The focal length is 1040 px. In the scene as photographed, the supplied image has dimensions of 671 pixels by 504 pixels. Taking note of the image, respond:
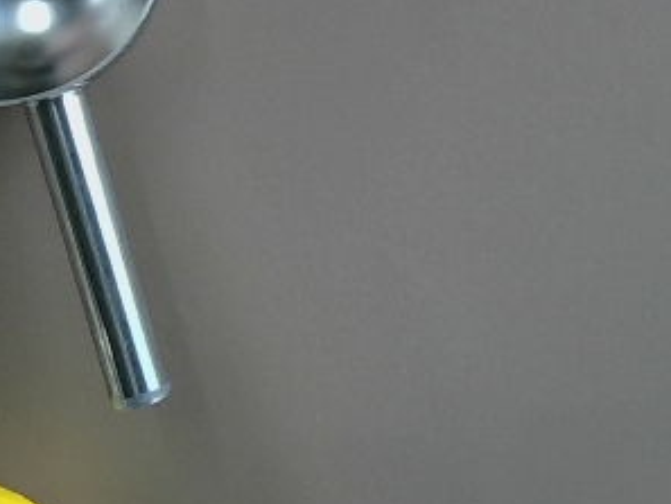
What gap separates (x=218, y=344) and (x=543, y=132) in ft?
0.43

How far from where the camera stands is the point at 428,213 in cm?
35.2

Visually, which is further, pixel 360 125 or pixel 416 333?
pixel 416 333

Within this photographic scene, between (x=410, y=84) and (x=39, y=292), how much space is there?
5.73 inches

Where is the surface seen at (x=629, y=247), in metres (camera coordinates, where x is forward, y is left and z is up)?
(0.358, -0.097, 0.002)

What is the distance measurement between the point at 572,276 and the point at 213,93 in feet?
0.44

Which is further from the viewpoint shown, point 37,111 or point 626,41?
point 626,41

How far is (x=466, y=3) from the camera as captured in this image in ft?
1.08

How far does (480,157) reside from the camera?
1.136ft

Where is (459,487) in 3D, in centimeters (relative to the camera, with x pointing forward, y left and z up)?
(38.6, -4.4, -8.4)

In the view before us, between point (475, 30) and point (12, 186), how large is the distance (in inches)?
6.35

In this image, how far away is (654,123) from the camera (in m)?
0.34

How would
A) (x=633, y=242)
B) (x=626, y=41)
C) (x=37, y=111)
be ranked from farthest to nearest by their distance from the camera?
(x=633, y=242)
(x=626, y=41)
(x=37, y=111)

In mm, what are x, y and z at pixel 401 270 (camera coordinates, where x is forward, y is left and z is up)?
(359, -22, -6)

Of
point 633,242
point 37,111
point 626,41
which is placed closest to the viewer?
point 37,111

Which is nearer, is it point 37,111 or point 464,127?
point 37,111

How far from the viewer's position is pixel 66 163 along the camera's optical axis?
0.30 metres

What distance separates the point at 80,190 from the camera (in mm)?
297

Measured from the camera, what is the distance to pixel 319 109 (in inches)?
13.37

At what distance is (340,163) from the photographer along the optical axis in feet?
1.14

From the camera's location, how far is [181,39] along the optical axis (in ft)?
1.09

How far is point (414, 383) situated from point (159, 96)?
0.13 meters

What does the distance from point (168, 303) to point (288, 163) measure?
65 millimetres
